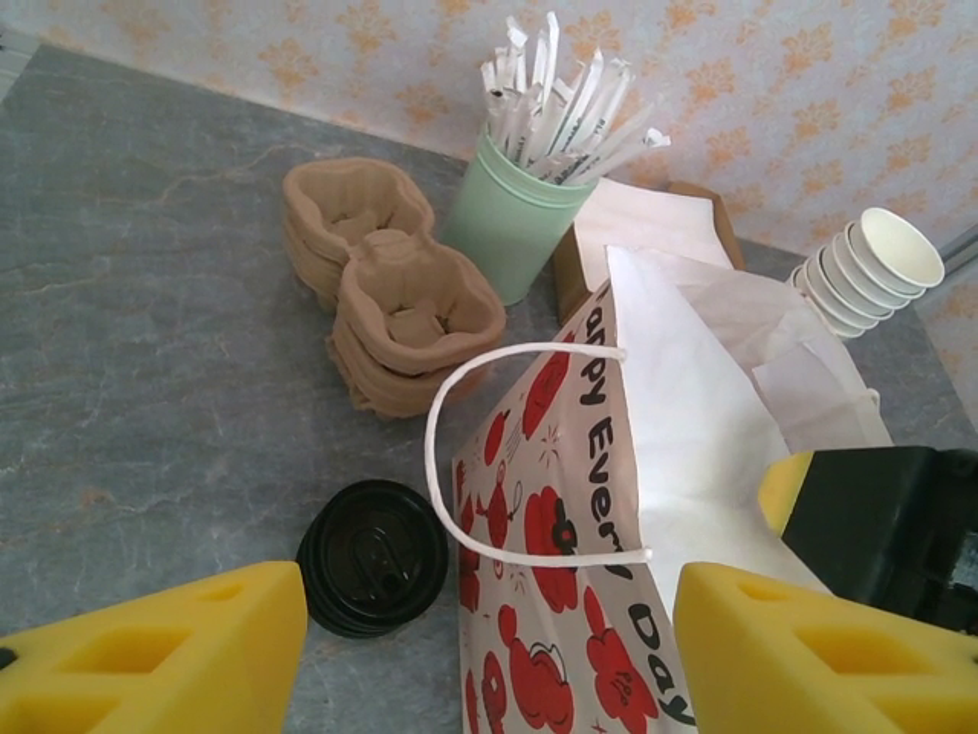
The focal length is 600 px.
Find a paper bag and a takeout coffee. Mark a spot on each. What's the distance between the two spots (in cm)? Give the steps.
Paper bag: pixel (569, 535), depth ≈ 24.9 cm
Takeout coffee: pixel (376, 554), depth ≈ 38.5 cm
Offset across the image ≈ 11.5 cm
Depth offset = 38.5 − 24.9 = 13.6 cm
Straight-line distance = √(offset across the image² + depth offset²) = √(11.5² + 13.6²) = 17.8 cm
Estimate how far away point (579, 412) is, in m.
0.26
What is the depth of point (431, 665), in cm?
40.4
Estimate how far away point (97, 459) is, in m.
0.40
